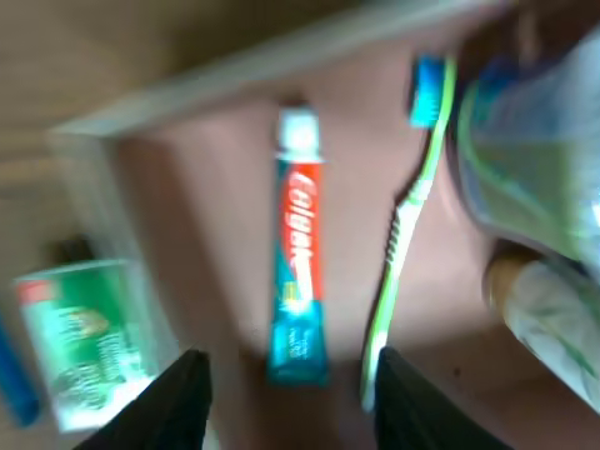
Prompt: If each object's y is its pixel distance from the top edge of the image, which is farther from zero, the tube or the bottle at <554, 150>?
Response: the tube

Prompt: To place a cup beside the bottle at <554, 150> on the side away from the tube, should it go right or left of the bottle at <554, 150> in the image?
Response: right

Prompt: If the tube and the bottle at <554, 150> were towed in a line straight toward the camera, would the bottle at <554, 150> be in front?
Response: yes

Prompt: Suppose you list the objects from nearest to farthest relative to the camera. Is the bottle at <554, 150> listed earlier than the tube?
Response: yes

Prompt: If something is placed just right of the bottle at <554, 150> in the picture, is it on the side of the bottle at <554, 150> that faces the tube?
Response: no

